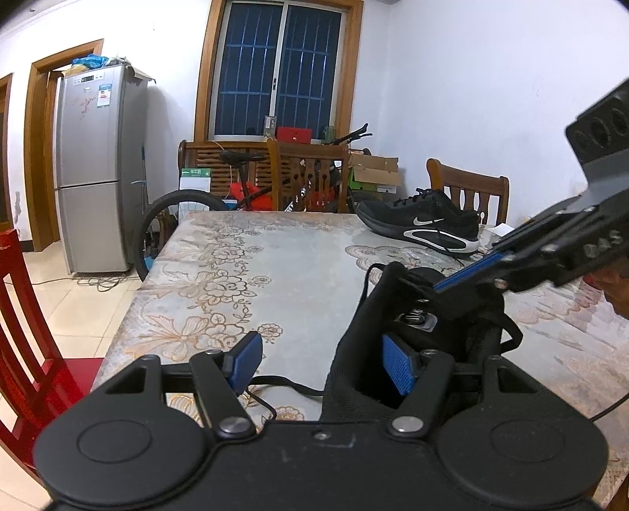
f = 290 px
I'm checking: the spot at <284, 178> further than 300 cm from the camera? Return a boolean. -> False
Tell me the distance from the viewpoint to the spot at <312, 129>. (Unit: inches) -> Depth: 94.0 in.
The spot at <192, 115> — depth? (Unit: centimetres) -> 192.6 cm, roughly.
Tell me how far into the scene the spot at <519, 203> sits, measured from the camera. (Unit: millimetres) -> I'd estimate 1108 mm.
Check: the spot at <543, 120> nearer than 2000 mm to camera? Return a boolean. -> True
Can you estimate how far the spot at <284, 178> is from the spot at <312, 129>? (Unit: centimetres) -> Looks like 119.7 cm.
